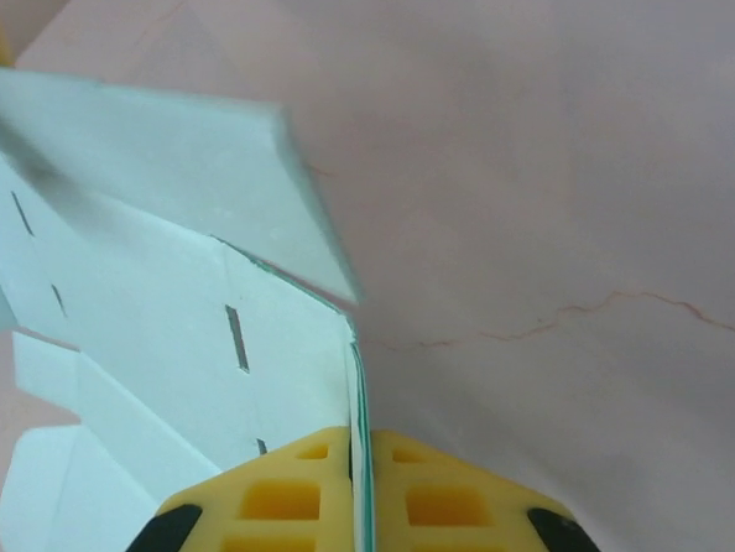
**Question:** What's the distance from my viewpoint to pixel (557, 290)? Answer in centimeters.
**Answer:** Approximately 21.1 cm.

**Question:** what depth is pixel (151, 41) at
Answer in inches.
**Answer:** It's roughly 16.9 in from the lens.

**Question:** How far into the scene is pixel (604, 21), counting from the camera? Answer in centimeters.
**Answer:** Depth: 25.0 cm.

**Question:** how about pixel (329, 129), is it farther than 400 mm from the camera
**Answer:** No

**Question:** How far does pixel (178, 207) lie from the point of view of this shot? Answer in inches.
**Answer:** Estimated at 4.5 in.

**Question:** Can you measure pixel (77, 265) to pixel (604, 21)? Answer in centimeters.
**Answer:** ~27.2 cm

